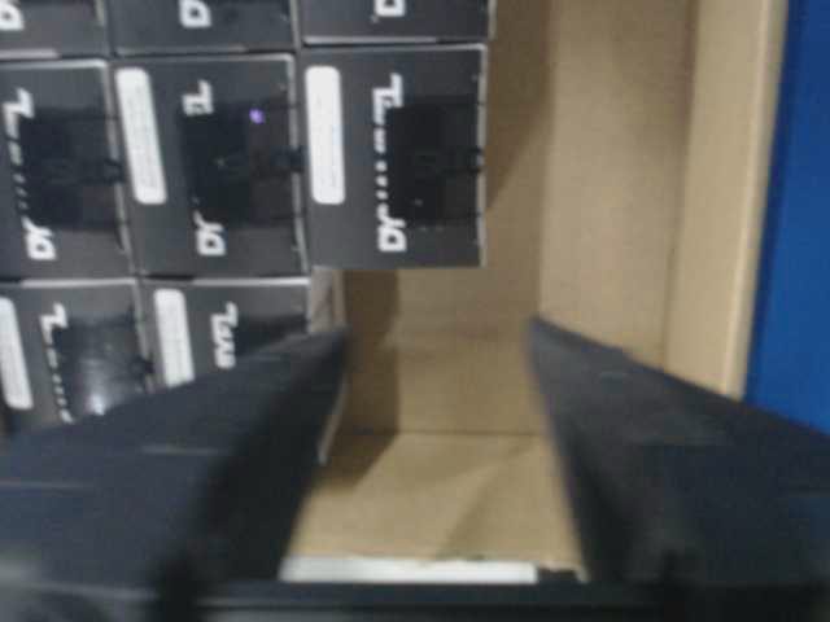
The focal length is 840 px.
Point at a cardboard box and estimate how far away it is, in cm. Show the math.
Location: (209, 123)
Edges: (204, 57), (214, 275)
Span in the image = √((214 − 204)² + (275 − 57)²) = 218 px
Real span ≈ 5.8 cm
Distance from the camera = focal length × real span / span in the image = 840 × 5.8 / 218 = 22.3 cm
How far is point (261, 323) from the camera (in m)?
0.237
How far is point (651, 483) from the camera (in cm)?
9.6
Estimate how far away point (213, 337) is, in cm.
24.0
